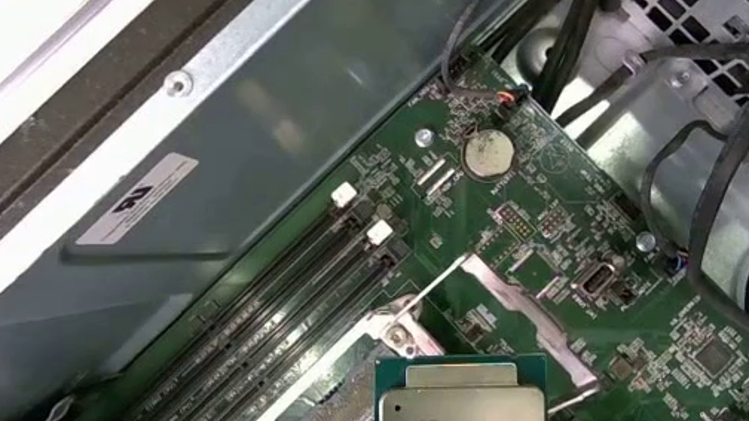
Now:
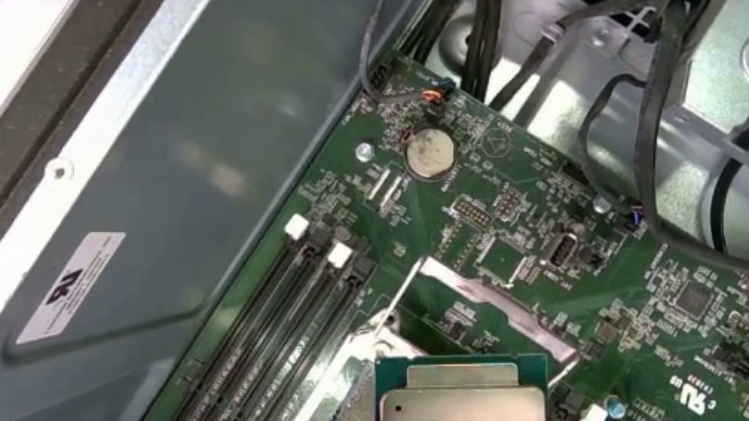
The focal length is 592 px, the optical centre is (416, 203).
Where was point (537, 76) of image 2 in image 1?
[607, 103]
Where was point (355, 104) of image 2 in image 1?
[425, 89]
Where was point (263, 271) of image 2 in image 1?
[299, 230]
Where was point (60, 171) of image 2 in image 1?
[178, 85]
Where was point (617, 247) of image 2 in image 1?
[650, 288]
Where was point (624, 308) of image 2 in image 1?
[643, 349]
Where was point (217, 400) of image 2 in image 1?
[226, 346]
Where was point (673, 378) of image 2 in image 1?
out of view
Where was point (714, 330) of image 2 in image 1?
[726, 392]
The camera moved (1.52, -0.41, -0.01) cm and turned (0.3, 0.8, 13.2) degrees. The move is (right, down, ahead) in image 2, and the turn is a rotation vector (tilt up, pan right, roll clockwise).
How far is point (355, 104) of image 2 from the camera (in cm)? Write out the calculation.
Same point in image 1: (425, 89)
Lens distortion: small
Without the rotation = (425, 89) rotated by (-0.3, -0.8, -13.2) degrees = (391, 94)
Shift in x = 391 - 355 = 36 px
Pixels from centre = 391 - 416 = -25 px
Depth = (focal length * move right - pixels from centre * move ahead) / shift = (592 * 1.52 - (-25) * (-0.01)) / 36 = (899.84 - 0.25) / 36 = 899.59 / 36 = 25.0 cm
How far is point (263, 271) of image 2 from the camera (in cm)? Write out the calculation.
Same point in image 1: (299, 230)
Lens distortion: small
Without the rotation = (299, 230) rotated by (-0.3, -0.8, -13.2) degrees = (300, 260)
Shift in x = 300 - 263 = 37 px
Pixels from centre = 300 - 416 = -116 px
Depth = (focal length * move right - pixels from centre * move ahead) / shift = (592 * 1.52 - (-116) * (-0.01)) / 37 = (899.84 - 1.16) / 37 = 898.68 / 37 = 24.3 cm
